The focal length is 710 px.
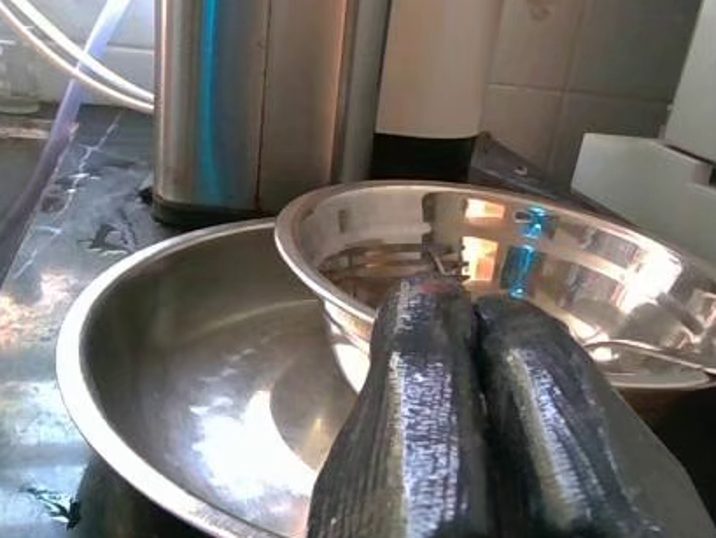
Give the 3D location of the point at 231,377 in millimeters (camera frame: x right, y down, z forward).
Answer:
(-40, 34, 224)

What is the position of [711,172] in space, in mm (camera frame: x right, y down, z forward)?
(238, -65, 463)

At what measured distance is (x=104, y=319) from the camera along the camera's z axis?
0.196 meters

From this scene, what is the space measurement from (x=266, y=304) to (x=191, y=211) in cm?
11.0

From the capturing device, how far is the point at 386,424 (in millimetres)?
64

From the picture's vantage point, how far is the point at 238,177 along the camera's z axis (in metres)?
0.337

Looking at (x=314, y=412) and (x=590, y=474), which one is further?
(x=314, y=412)

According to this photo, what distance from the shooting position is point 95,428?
14.0 cm

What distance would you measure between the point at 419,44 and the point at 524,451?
399mm

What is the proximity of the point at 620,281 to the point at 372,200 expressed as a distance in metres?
0.091

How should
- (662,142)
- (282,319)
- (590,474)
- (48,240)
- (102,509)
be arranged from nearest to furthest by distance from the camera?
1. (590,474)
2. (102,509)
3. (282,319)
4. (48,240)
5. (662,142)

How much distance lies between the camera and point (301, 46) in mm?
316

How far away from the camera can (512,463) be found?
0.065 meters

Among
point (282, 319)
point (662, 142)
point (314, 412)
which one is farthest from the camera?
point (662, 142)

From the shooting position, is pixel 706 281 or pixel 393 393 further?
pixel 706 281

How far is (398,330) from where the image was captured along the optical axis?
78 millimetres

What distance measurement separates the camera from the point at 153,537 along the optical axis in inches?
6.46

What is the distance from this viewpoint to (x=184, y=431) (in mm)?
195

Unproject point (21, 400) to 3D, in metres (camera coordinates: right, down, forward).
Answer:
(-0.098, 0.038, 0.206)

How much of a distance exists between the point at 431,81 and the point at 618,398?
0.399 meters

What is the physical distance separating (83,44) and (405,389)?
510 mm
